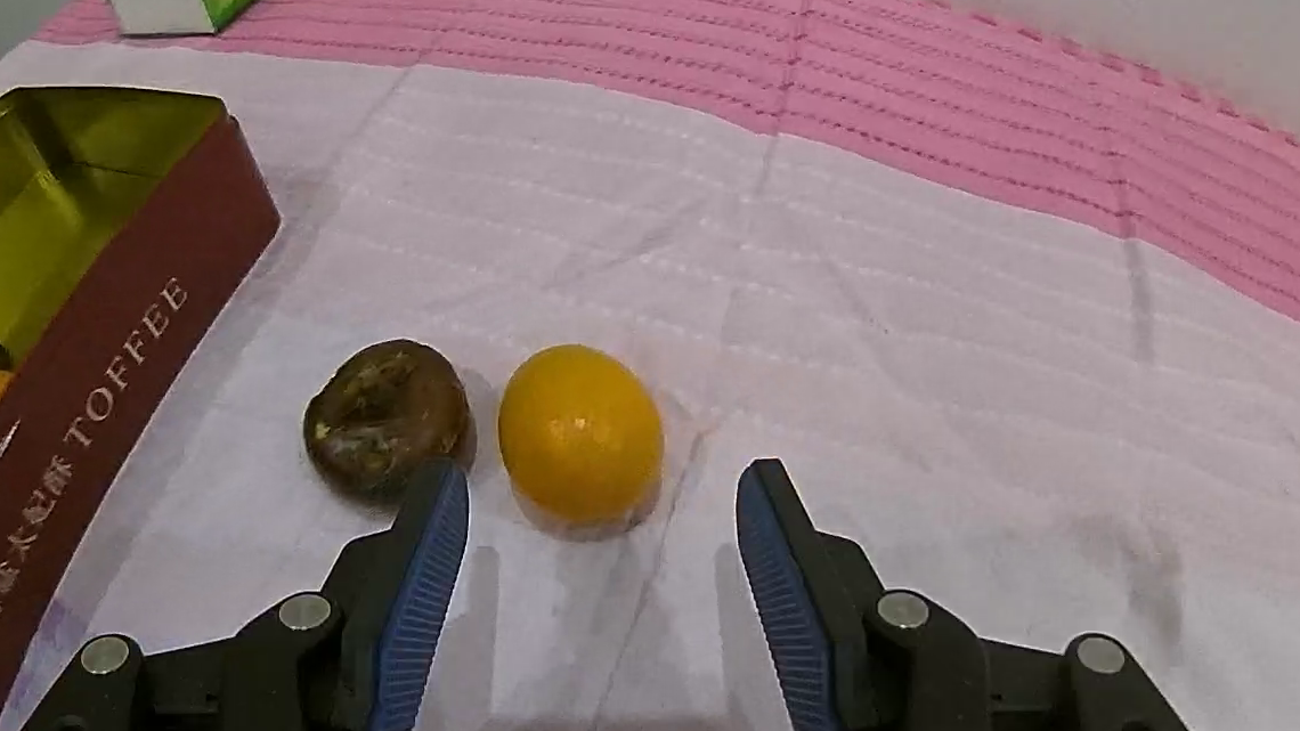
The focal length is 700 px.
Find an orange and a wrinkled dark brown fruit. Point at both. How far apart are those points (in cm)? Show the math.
Orange: pixel (576, 420), depth ≈ 14.3 cm
Wrinkled dark brown fruit: pixel (391, 409), depth ≈ 15.7 cm
Offset in the image plane ≈ 4.3 cm
Depth offset = 15.7 - 14.3 = 1.4 cm
Distance = √(offset in the image plane² + depth offset²) = √(4.3² + 1.4²) = 4.5 cm
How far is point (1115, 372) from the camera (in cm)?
17.4
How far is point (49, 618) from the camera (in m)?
0.137
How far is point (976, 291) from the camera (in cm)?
19.6
